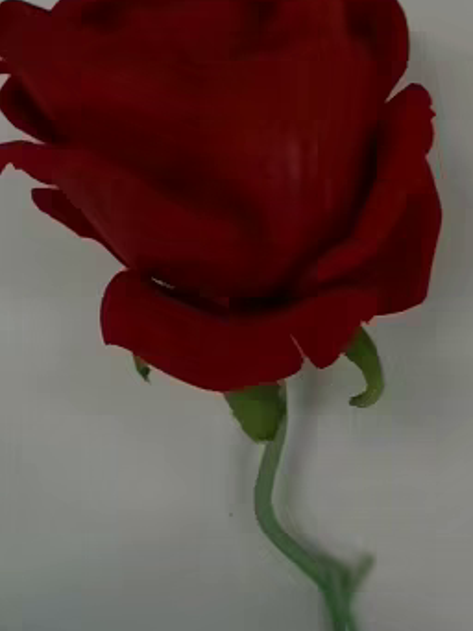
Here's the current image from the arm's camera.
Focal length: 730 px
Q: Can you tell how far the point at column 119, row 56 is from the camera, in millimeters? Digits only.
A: 114
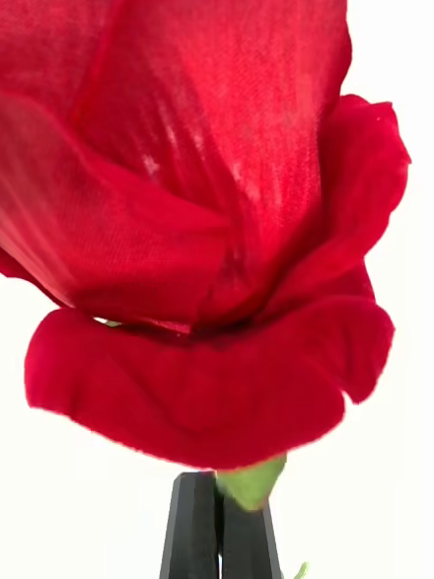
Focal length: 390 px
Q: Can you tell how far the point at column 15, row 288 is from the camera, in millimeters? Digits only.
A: 165
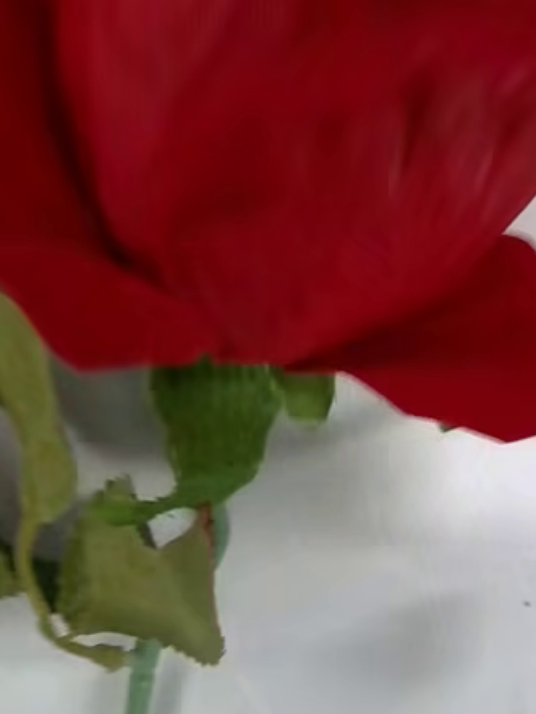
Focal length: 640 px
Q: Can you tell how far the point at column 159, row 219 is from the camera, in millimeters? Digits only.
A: 56
